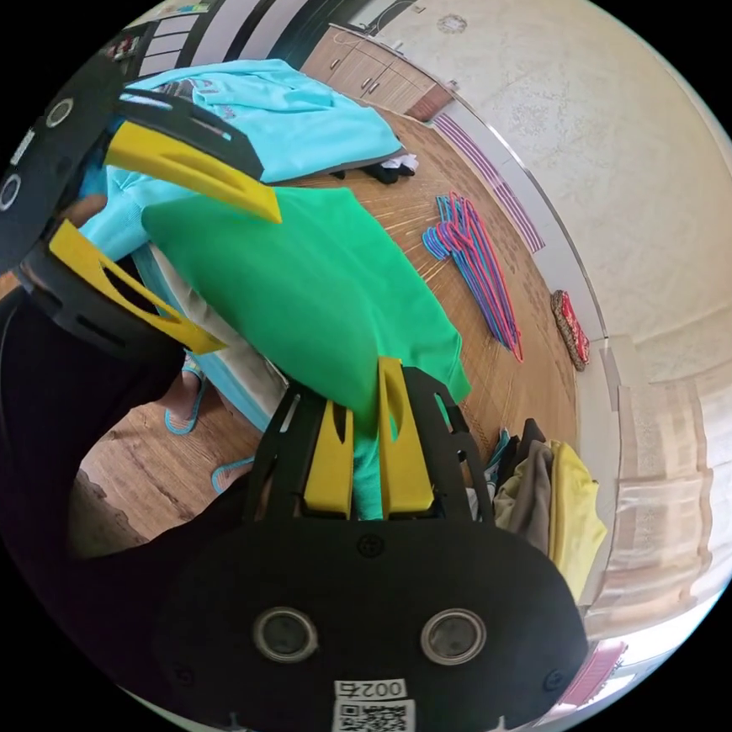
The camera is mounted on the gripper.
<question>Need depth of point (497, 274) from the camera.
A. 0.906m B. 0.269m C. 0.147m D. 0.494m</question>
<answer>D. 0.494m</answer>
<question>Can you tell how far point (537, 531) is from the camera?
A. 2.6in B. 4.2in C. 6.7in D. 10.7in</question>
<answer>C. 6.7in</answer>
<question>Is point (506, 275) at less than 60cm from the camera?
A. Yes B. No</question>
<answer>B. No</answer>
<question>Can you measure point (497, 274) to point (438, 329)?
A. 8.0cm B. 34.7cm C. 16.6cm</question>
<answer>B. 34.7cm</answer>
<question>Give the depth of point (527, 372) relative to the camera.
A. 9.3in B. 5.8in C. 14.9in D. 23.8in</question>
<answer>D. 23.8in</answer>
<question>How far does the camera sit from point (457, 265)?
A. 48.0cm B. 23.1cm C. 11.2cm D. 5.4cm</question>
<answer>A. 48.0cm</answer>
